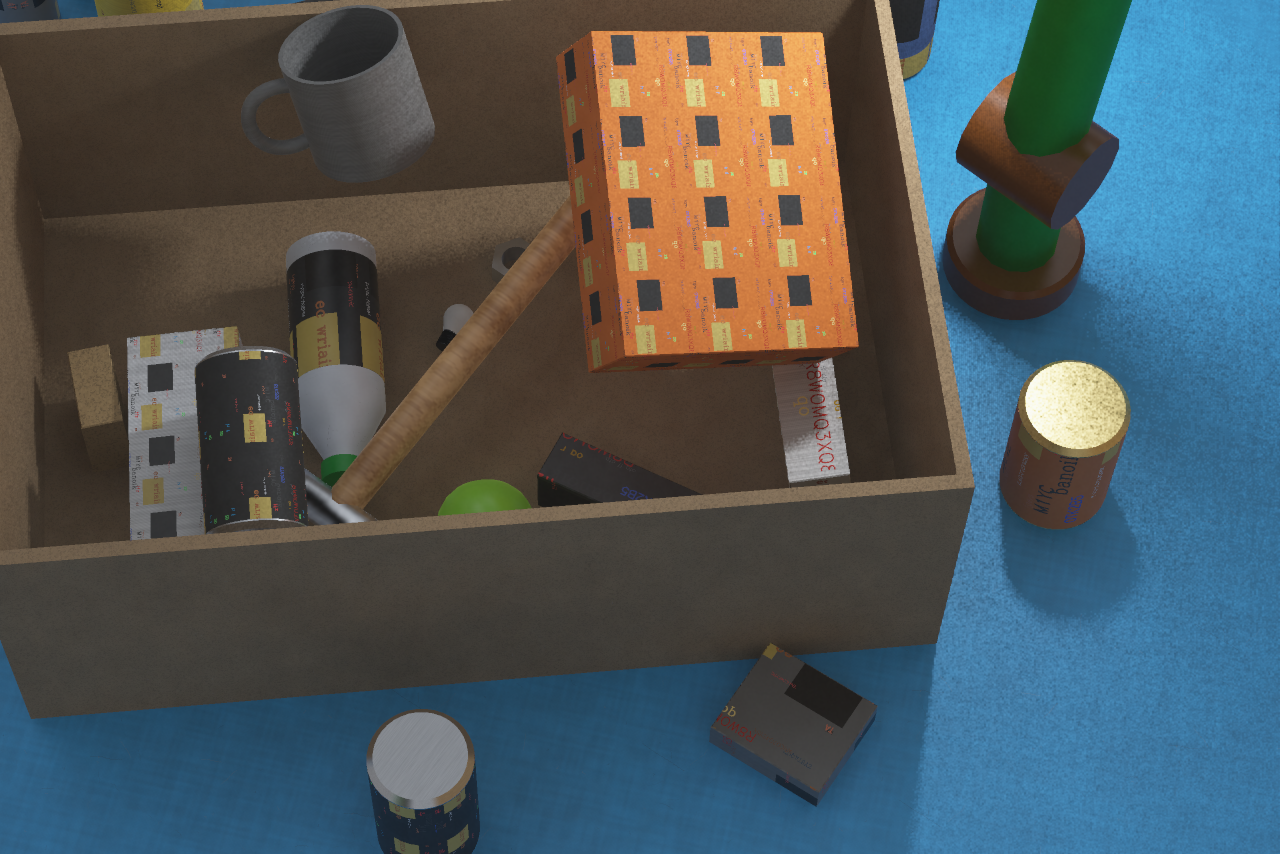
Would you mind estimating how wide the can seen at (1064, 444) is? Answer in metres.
Around 0.07 metres across.
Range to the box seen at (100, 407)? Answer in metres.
I'd say 1.99 metres.
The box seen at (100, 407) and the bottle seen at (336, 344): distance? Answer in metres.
Best guess: 0.16 metres.
